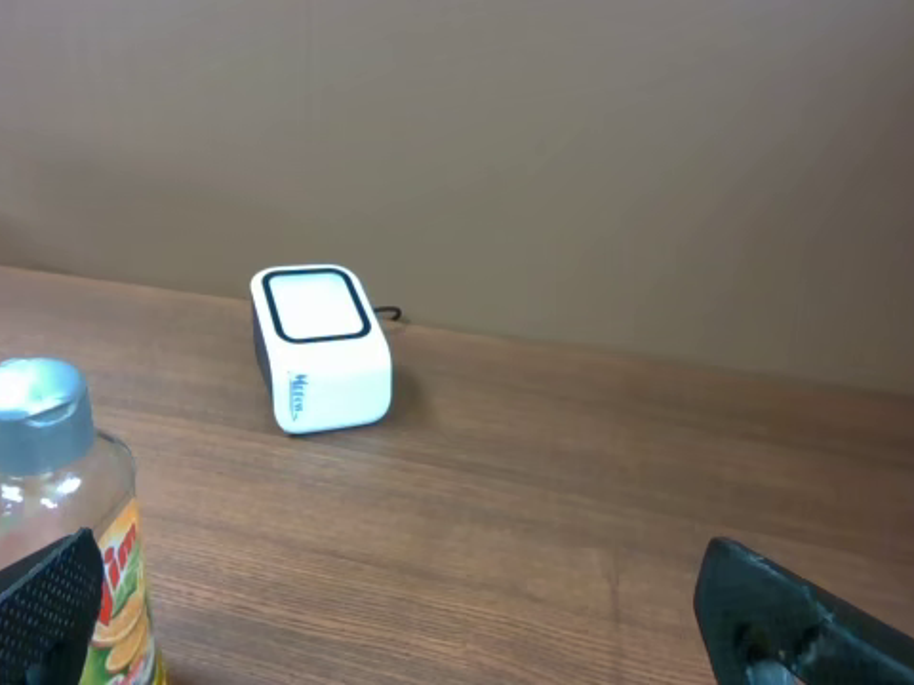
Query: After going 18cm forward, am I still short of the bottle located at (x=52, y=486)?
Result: no
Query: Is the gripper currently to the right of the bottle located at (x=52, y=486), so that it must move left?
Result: yes
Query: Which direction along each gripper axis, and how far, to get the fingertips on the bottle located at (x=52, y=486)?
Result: left: 10.5cm, down: 4.6cm, forward: 7.7cm
